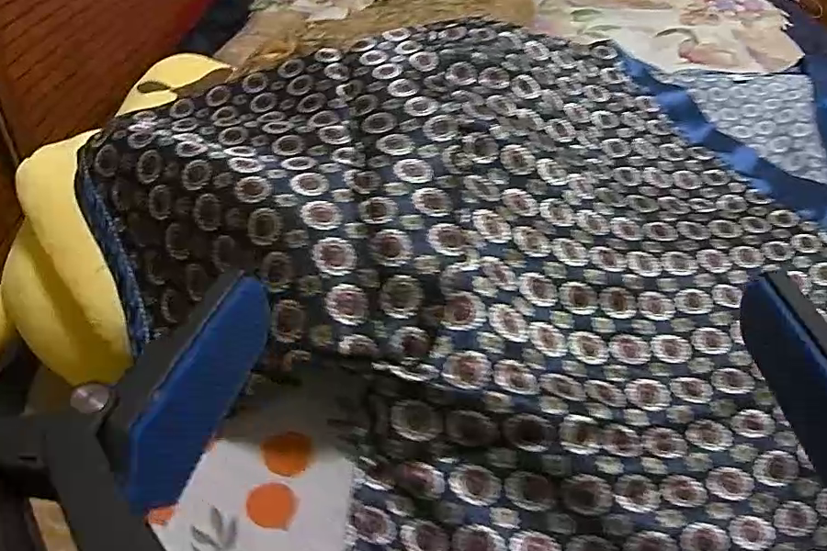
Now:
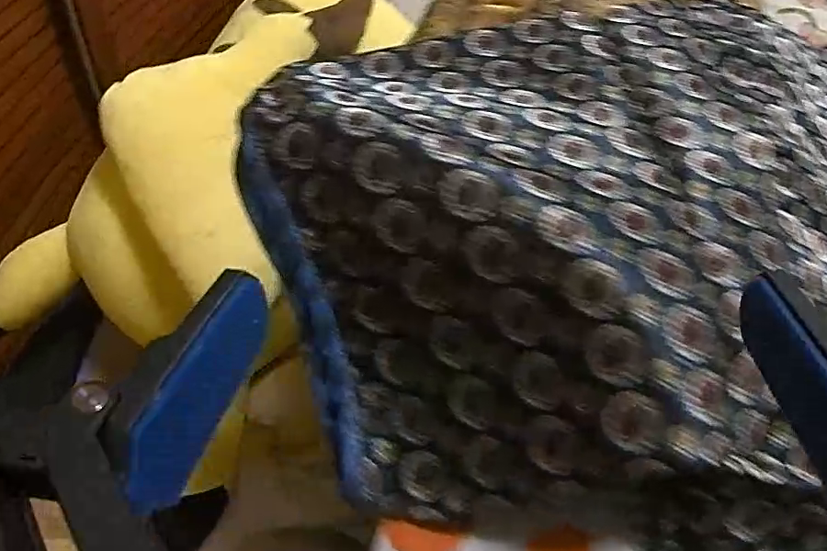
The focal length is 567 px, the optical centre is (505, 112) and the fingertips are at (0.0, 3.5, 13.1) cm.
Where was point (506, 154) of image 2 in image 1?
[234, 150]
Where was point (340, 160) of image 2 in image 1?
[128, 165]
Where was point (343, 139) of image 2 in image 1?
[130, 151]
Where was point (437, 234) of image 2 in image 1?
[180, 204]
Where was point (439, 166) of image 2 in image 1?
[182, 160]
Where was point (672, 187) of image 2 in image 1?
[354, 161]
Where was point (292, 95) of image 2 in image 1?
[110, 130]
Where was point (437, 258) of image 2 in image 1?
[182, 220]
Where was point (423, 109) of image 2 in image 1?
[192, 130]
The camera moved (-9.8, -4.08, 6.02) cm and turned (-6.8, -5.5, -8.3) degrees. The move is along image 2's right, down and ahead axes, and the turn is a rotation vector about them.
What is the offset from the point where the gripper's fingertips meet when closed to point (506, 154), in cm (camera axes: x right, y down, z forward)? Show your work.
Match in image 1: (234, 150)
Lens distortion: too large to triangulate
Depth ≈ 17.5 cm
Right of the camera = (x - centre x) · depth / focal length = (506 - 505) · 17.5 / 567 = 0.0 cm
Down from the camera = (y - centre y) · depth / focal length = (154 - 112) · 17.5 / 567 = 1.3 cm
Offset = (right, down, depth) - fingertips = (0.0, 1.3, 17.5) - (0.0, 3.5, 13.1) = (0.0, -2.2, 4.4) cm
Between the fingers? no
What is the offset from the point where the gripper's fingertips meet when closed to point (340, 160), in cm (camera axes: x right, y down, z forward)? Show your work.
Match in image 1: (128, 165)
Lens distortion: too large to triangulate
Depth ≈ 17.2 cm
Right of the camera ≈ -5.2 cm
Down from the camera ≈ 1.5 cm
Offset = (right, down, depth) - fingertips = (-5.2, 1.5, 17.2) - (0.0, 3.5, 13.1) = (-5.2, -2.0, 4.1) cm
Between the fingers? no
